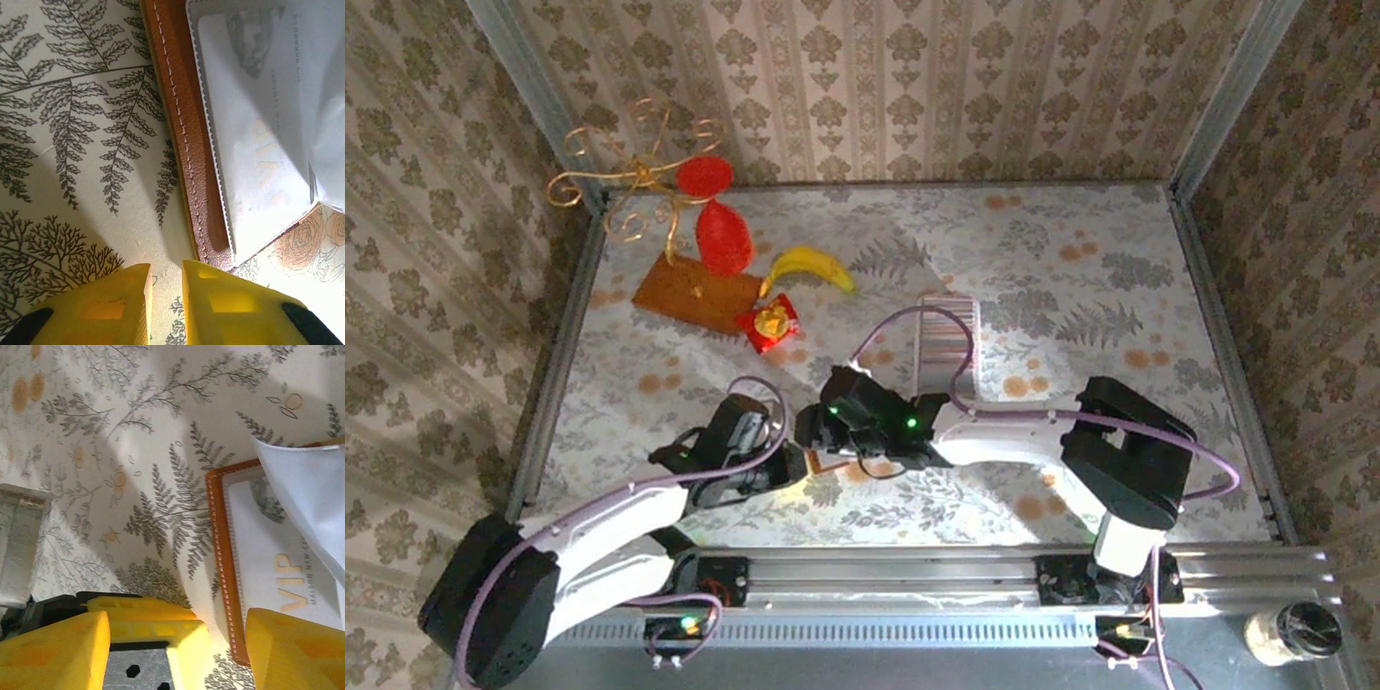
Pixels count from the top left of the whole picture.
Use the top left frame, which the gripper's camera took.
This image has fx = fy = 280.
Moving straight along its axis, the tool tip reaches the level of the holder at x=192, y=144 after 16mm.
